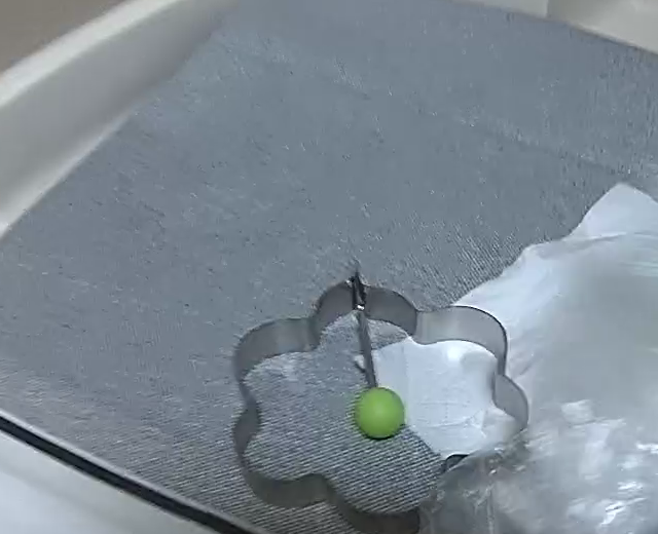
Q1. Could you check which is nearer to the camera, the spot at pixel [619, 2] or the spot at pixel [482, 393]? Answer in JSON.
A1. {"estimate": "spot at pixel [482, 393]"}

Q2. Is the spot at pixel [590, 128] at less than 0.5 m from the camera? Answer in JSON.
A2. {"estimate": true}

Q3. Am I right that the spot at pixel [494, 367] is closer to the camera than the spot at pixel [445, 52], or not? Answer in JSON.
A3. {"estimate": true}

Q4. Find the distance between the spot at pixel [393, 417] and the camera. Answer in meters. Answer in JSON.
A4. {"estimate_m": 0.204}

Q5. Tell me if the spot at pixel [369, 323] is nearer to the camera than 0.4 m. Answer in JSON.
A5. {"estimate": true}

